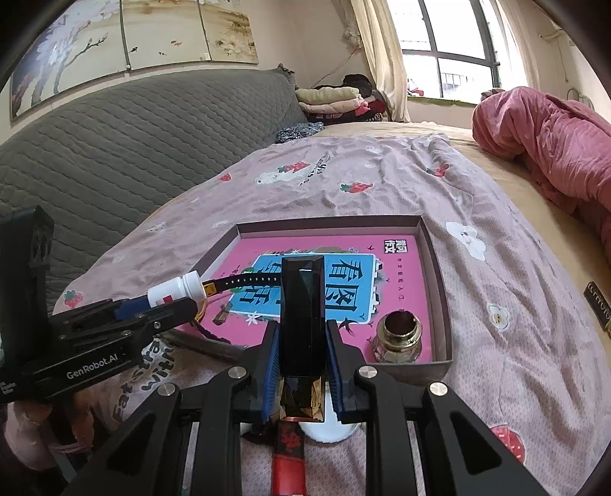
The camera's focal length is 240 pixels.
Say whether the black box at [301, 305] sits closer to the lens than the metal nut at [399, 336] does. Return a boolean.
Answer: true
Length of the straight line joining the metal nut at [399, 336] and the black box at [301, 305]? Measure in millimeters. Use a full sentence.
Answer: The distance from the metal nut at [399, 336] to the black box at [301, 305] is 91 mm.
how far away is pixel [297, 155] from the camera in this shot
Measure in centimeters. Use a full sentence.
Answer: The distance between the lens and pixel [297, 155] is 78.8 cm.
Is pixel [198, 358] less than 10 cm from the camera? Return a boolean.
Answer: false
